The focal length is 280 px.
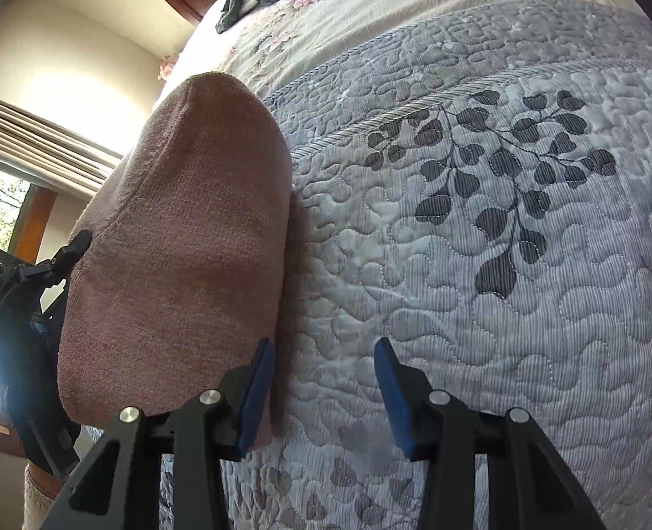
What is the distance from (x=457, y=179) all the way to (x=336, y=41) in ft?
1.06

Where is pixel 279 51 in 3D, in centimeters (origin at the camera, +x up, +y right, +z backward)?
(43.6, -9.2, -43.9)

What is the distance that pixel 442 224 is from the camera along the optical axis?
0.17 meters

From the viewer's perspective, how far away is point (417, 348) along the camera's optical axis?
5.73 inches

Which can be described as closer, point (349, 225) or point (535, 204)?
point (535, 204)

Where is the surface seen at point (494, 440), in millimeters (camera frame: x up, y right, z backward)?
(-51, 50, -59)

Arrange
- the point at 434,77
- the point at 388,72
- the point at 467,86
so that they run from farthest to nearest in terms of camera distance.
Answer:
the point at 388,72, the point at 434,77, the point at 467,86

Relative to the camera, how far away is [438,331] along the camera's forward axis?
0.460ft

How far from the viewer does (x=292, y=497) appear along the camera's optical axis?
0.15 m

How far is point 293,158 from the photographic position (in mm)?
301

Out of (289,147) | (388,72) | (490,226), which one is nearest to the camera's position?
(490,226)

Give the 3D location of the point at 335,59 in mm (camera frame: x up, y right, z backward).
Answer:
(291, 14, -316)

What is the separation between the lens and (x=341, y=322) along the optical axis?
0.18 m

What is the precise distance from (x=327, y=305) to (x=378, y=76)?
0.25m

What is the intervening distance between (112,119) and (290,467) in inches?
75.99

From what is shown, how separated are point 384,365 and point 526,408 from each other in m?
0.08

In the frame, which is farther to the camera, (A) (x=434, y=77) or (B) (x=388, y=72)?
(B) (x=388, y=72)

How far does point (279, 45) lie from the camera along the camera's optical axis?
451mm

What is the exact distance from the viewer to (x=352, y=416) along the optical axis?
155mm

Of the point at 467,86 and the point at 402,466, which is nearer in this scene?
the point at 402,466

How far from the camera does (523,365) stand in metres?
0.10

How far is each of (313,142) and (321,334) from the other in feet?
0.68

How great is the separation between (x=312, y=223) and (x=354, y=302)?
92mm
